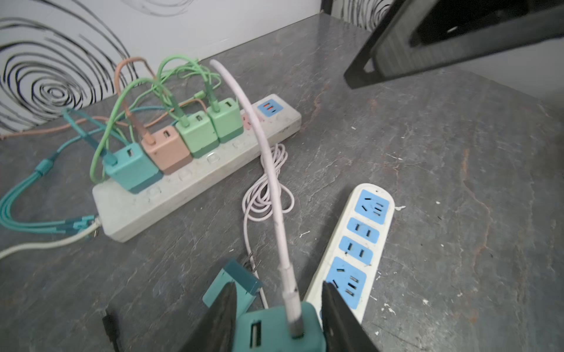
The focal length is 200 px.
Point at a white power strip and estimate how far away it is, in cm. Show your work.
Pixel: (347, 268)
Edge pixels: (328, 243), (379, 259)
Apparent size = √((379 - 328)² + (259 - 243)²) = 53 px
Actual size ≈ 5.4 cm
Depth = focal length · actual size / apparent size = 200 · 5.4 / 53 = 20.4 cm
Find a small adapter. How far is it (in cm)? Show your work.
Pixel: (226, 116)
Edge pixels: (213, 126), (240, 114)
Apparent size = √((240 - 213)² + (126 - 114)²) = 30 px
Actual size ≈ 4.0 cm
Depth = focal length · actual size / apparent size = 200 · 4.0 / 30 = 26.7 cm
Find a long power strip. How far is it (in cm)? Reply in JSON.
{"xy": [128, 211], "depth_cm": 23.3}
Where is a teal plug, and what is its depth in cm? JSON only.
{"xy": [134, 171], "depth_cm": 22.5}
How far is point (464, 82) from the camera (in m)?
0.419
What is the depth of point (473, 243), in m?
0.240
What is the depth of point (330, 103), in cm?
38.8
